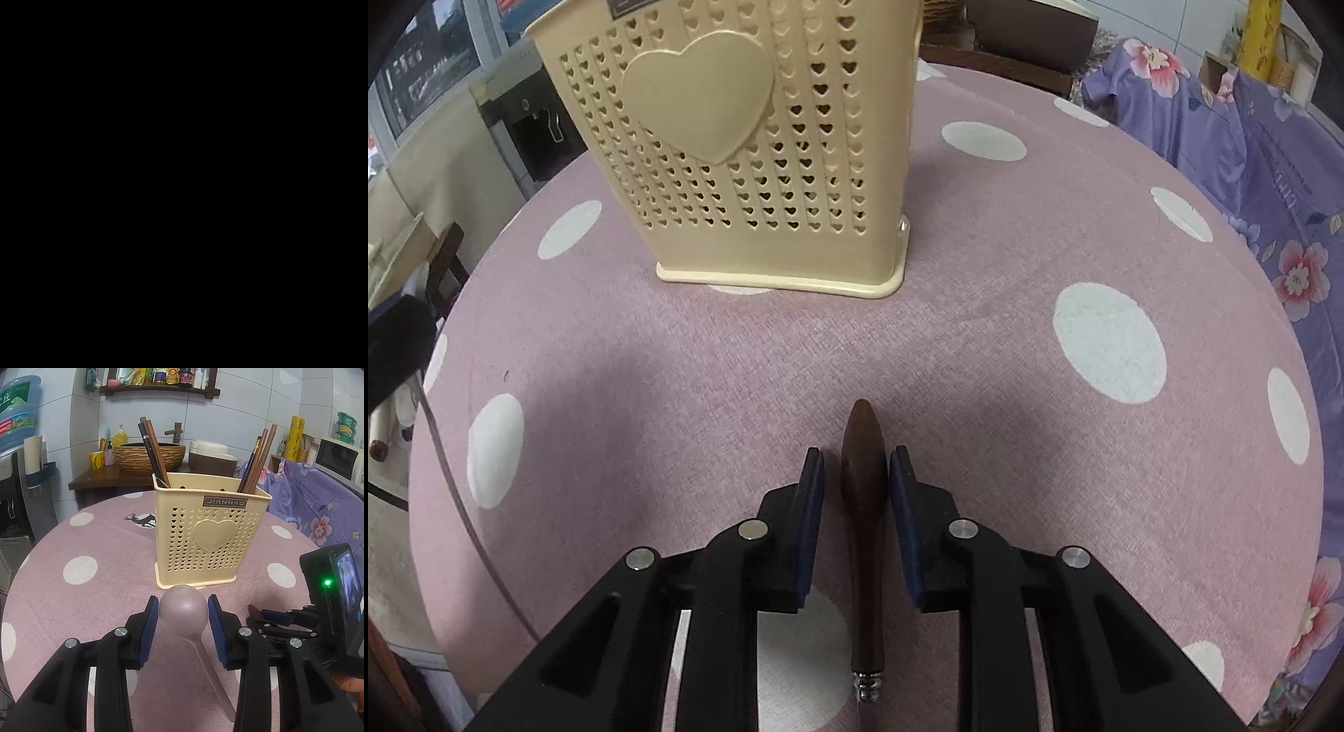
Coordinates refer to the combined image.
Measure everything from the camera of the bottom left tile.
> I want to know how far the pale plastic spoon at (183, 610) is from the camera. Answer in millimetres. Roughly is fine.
118
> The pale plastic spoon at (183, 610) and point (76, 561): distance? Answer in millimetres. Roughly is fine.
256
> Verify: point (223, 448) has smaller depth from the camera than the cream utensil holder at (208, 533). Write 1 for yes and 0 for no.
0
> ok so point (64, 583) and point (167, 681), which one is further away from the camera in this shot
point (64, 583)
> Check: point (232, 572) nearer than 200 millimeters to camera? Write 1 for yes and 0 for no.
0
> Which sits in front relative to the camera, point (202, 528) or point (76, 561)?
point (202, 528)
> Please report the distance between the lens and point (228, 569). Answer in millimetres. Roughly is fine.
259
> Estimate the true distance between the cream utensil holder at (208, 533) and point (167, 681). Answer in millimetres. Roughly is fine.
180
